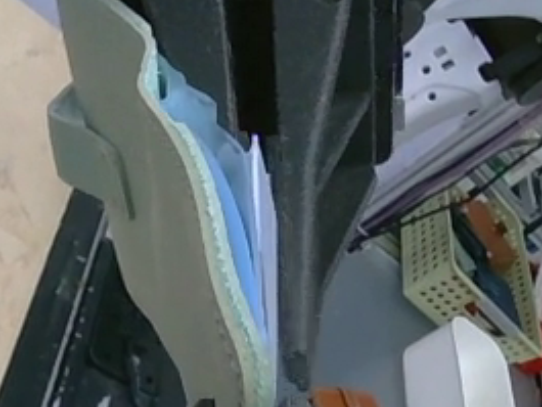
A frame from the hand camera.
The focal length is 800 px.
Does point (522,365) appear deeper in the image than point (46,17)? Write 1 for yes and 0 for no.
1
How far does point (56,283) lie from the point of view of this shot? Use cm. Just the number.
62.6
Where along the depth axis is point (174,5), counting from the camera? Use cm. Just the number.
16.3
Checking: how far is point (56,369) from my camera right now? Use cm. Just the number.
57.8
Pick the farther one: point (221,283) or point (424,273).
point (424,273)
